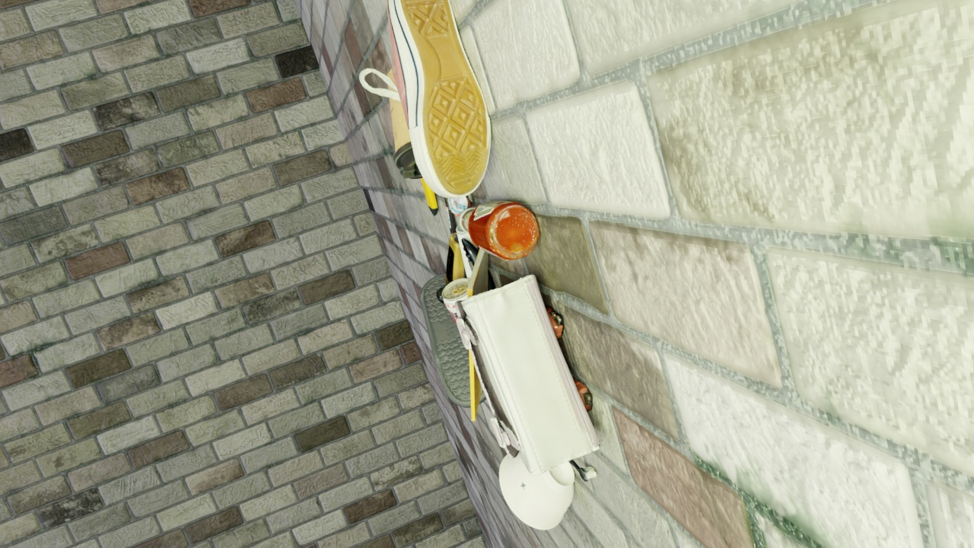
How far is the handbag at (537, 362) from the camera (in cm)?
78.0
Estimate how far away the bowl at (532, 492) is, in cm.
97.2
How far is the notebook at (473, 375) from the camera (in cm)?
95.7
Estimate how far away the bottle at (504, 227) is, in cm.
80.5
